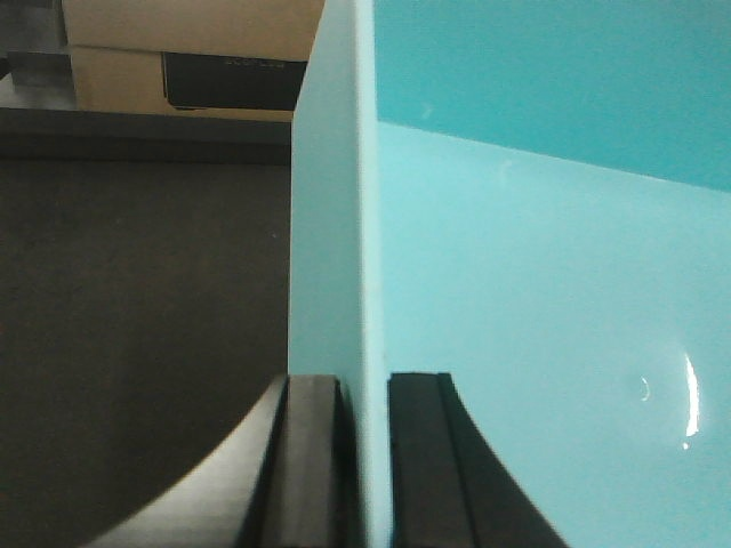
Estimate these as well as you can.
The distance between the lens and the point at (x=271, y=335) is 0.66 m.
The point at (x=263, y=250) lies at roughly 0.74 m from the camera.
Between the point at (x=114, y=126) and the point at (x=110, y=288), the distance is 0.32 m.
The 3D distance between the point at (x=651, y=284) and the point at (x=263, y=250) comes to 0.54 m.
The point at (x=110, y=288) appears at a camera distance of 0.67 m.
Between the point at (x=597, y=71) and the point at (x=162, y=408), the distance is 0.51 m.
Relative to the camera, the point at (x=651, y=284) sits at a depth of 0.26 m.
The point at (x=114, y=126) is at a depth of 0.87 m.
